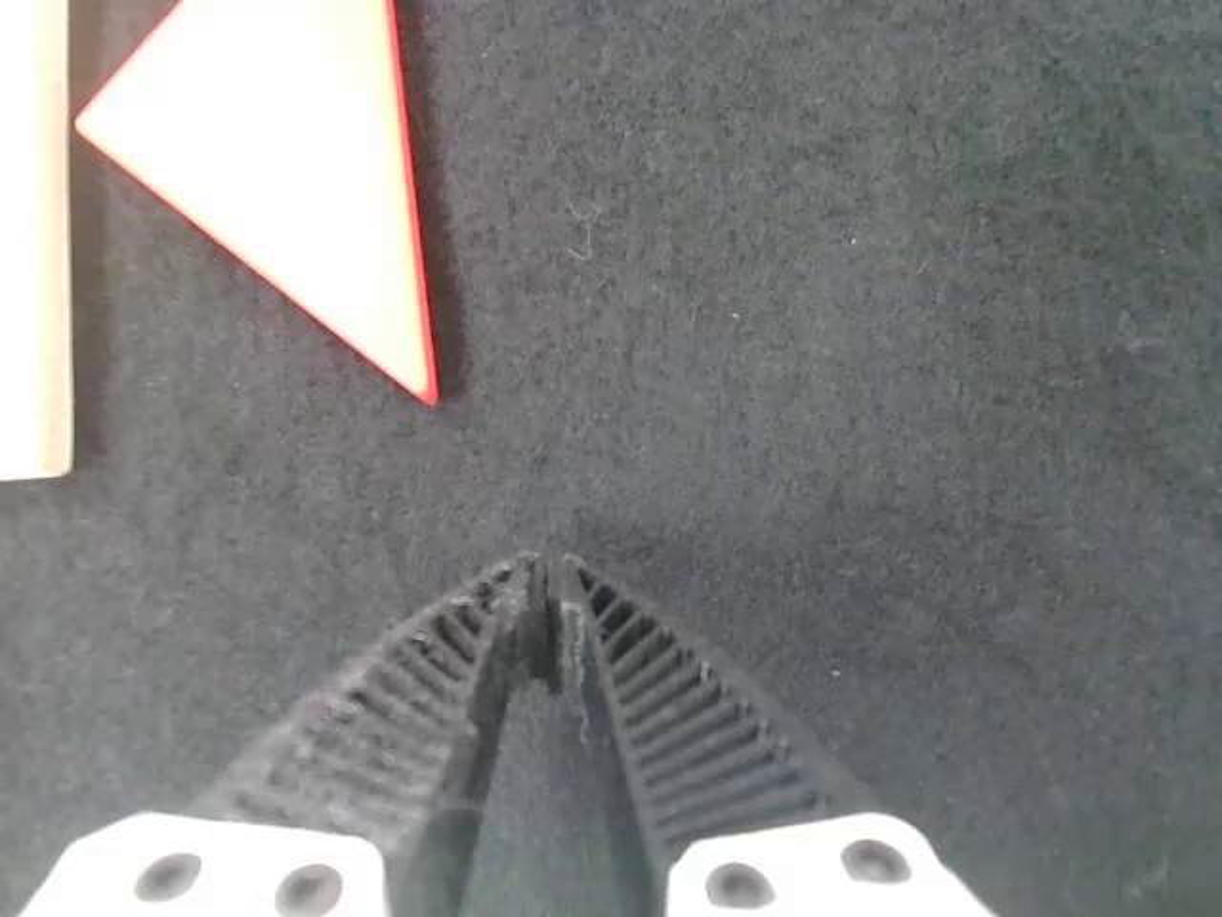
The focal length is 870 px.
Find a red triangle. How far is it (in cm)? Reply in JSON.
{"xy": [287, 174], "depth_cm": 14.0}
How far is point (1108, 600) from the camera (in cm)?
15.0
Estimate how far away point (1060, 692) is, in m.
0.150
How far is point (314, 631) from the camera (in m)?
0.139
